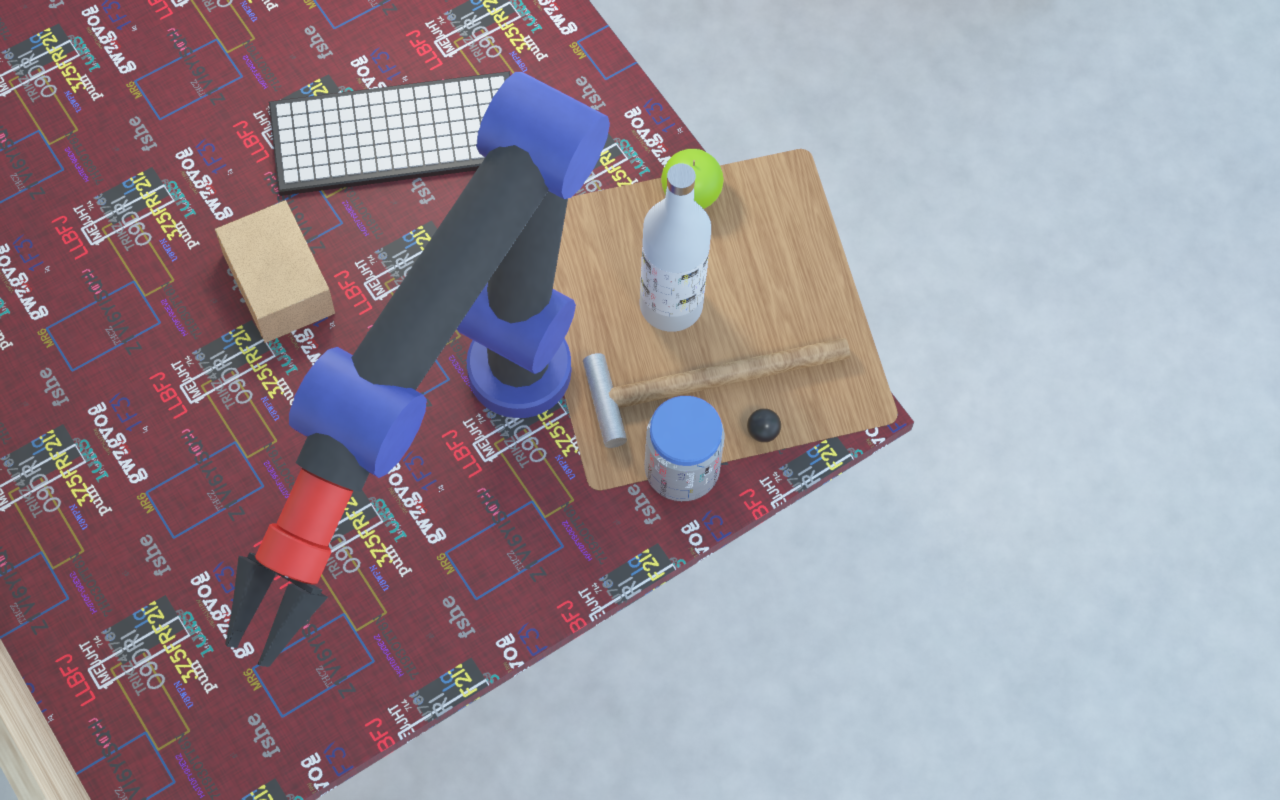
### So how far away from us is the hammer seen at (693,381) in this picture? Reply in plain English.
2.47 m or so.

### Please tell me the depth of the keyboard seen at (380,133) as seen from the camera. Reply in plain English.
I'd say 2.61 m.

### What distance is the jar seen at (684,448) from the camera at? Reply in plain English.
2.34 m, roughly.

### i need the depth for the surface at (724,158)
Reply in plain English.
Approximately 3.57 m.

